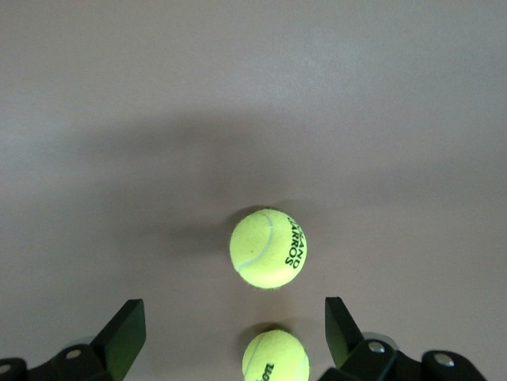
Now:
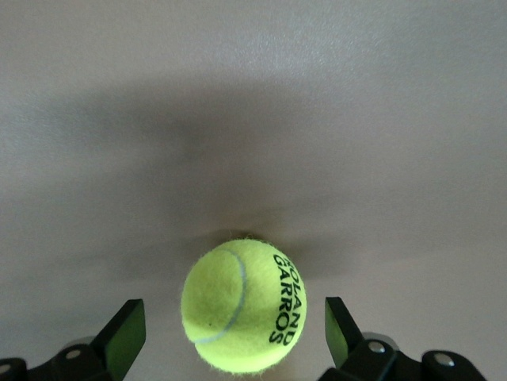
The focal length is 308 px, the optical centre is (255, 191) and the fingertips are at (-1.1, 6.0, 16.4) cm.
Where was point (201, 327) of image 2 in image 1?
[245, 254]
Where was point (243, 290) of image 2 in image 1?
[270, 233]
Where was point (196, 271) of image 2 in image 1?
[241, 225]
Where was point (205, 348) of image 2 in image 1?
[247, 268]
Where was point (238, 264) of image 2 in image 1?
[267, 220]
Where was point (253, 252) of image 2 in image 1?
[275, 214]
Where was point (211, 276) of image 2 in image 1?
[251, 226]
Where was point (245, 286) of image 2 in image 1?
[271, 231]
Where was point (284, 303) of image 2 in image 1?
[294, 242]
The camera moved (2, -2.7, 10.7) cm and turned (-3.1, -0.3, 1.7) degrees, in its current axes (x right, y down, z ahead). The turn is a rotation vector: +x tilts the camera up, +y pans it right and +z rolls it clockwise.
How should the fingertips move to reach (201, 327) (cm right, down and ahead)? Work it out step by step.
Match in image 1: (245, 254)
Lens distortion: small
Without the rotation = (245, 254) rotated by (3.1, 0.3, -1.7) degrees = (248, 237)
Shift in y = 237 − 327 = -90 px
Pixels from centre = 237 − 191 = 46 px
Depth = (focal length × move down − pixels from centre × move ahead) / shift = (308 × (-2.7) − 46 × 10.7) / (-90) = (-831.6 − 492.2) / (-90) = -1323.8 / (-90) = 14.7 cm
Right of the camera = (x − centre x) × depth / focal length = (201 − 255) × 14.7 / 308 = -2.6 cm
Down from the camera = (y − centre y) × depth / focal length = (327 − 191) × 14.7 / 308 = 6.5 cm
Offset = (right, down, depth) − fingertips = (-2.6, 6.5, 14.7) − (-1.1, 6.0, 16.4) = (-1.5, 0.5, -1.7) cm
If I closed now, would that point be between the fingertips? yes
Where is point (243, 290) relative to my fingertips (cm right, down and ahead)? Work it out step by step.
Match in image 1: (270, 233)
Lens distortion: small
Without the rotation = (270, 233) rotated by (3.1, 0.3, -1.7) degrees = (273, 216)
Shift in y = 216 − 290 = -74 px
Pixels from centre = 216 − 191 = 25 px
Depth = (focal length × move down − pixels from centre × move ahead) / shift = (308 × (-2.7) − 25 × 10.7) / (-74) = (-831.6 − 267.5) / (-74) = -1099.1 / (-74) = 14.9 cm
Right of the camera = (x − centre x) × depth / focal length = (243 − 255) × 14.9 / 308 = -0.6 cm
Down from the camera = (y − centre y) × depth / focal length = (290 − 191) × 14.9 / 308 = 4.8 cm
Offset = (right, down, depth) − fingertips = (-0.6, 4.8, 14.9) − (-1.1, 6.0, 16.4) = (0.5, -1.2, -1.5) cm
If I closed now, would that point be between the fingertips? maybe
